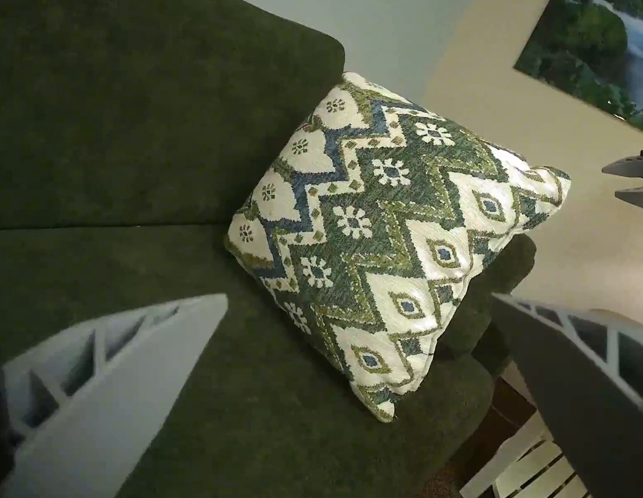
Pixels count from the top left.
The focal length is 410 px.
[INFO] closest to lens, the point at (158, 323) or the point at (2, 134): point at (158, 323)
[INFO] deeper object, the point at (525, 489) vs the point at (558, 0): point at (558, 0)
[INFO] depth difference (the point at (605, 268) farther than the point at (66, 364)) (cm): 130.3
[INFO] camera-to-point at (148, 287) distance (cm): 58.8
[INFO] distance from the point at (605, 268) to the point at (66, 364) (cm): 170.9
